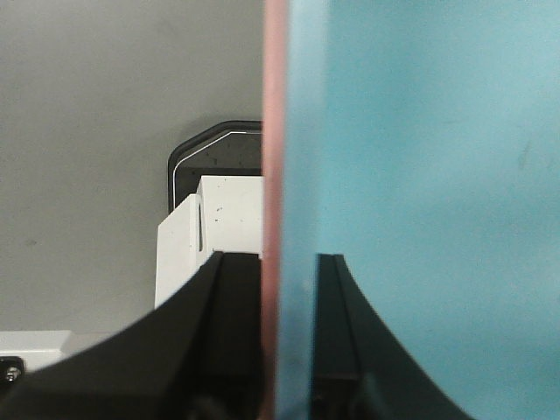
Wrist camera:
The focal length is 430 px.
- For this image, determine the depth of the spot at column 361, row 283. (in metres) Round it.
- 0.20 m
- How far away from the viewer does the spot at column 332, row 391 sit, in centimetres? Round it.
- 7 cm
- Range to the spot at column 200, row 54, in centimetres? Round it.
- 92 cm
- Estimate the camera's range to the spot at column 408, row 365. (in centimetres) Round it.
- 8 cm
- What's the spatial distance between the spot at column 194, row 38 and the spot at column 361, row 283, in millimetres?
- 848 mm
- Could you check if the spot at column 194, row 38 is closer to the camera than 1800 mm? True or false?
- True
